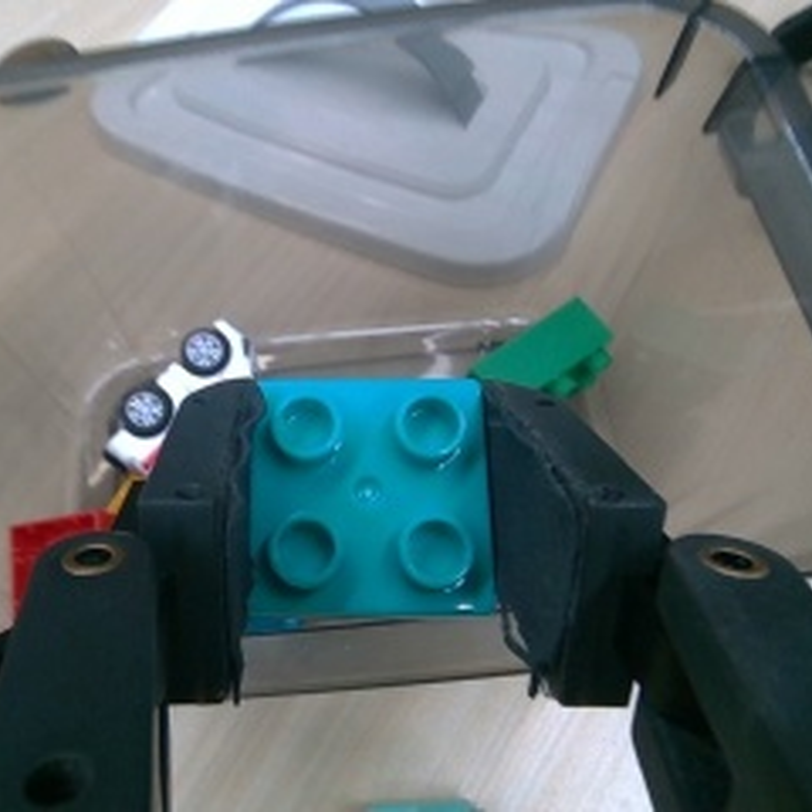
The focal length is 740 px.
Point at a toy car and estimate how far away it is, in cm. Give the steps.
Position in the image: (218, 353)
Edges: (107, 458), (238, 336)
Apparent span = √((238 − 107)² + (458 − 336)²) = 179 px
Actual span ≈ 6.0 cm
Distance = focal length × actual span / apparent span = 740 × 6.0 / 179 = 24.8 cm
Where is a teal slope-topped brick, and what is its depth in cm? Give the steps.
Position in the image: (370, 546)
Edges: (373, 380), (373, 614)
Apparent span = 614 − 380 = 234 px
Actual span ≈ 3.3 cm
Distance = focal length × actual span / apparent span = 740 × 3.3 / 234 = 10.4 cm
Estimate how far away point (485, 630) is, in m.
0.117
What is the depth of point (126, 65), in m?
0.195
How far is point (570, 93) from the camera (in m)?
0.213
